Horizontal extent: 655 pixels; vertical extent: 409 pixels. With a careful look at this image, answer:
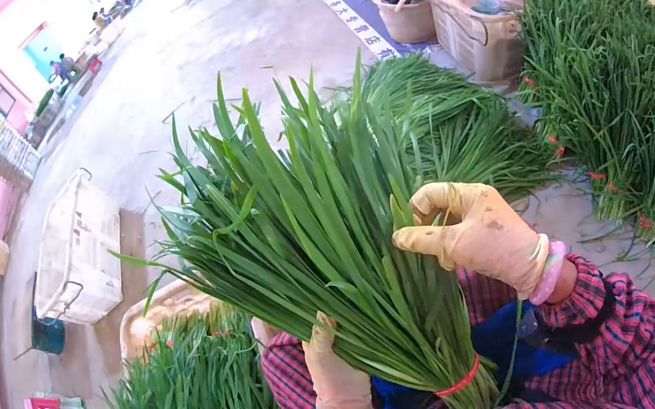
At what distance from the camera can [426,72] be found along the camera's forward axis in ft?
3.063

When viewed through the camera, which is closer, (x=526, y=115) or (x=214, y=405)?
(x=214, y=405)

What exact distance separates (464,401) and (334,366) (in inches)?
6.92

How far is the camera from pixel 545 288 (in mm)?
189

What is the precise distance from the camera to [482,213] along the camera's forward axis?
0.216 m

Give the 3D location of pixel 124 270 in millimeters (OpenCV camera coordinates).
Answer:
(-1165, 347, 1437)

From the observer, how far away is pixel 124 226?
1.424m

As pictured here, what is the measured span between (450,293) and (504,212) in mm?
112

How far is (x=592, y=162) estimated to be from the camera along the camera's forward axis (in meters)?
0.626

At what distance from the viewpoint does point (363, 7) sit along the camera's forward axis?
59.21 inches

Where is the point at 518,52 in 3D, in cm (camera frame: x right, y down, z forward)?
(65.9, -56.7, 84.9)

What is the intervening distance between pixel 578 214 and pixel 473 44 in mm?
680

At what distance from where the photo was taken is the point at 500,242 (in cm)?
20.5

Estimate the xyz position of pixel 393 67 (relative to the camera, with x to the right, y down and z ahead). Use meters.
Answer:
(0.210, -0.467, 0.951)

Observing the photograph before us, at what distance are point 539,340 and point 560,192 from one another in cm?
73.2

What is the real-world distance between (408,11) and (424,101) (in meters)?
0.669

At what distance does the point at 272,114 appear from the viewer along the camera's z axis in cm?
133.9

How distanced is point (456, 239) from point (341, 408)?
0.714ft

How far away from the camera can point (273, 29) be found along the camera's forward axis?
178.8cm
